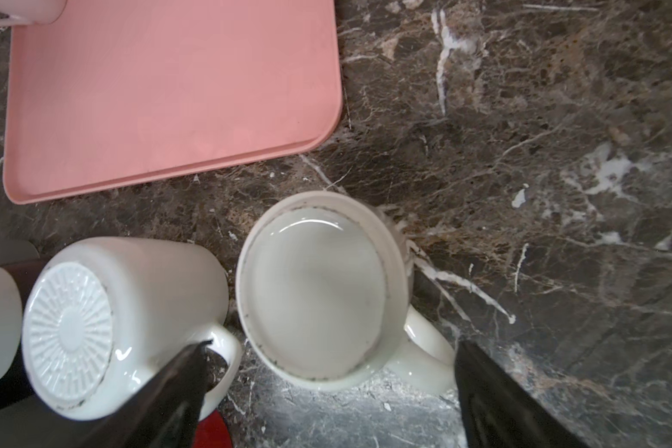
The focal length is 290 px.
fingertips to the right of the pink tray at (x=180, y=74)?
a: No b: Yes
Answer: b: Yes
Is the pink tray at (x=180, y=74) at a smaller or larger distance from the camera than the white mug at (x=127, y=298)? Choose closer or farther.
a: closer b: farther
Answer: b: farther
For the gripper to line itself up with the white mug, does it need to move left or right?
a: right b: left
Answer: b: left
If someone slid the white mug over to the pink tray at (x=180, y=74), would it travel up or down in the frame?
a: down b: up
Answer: b: up
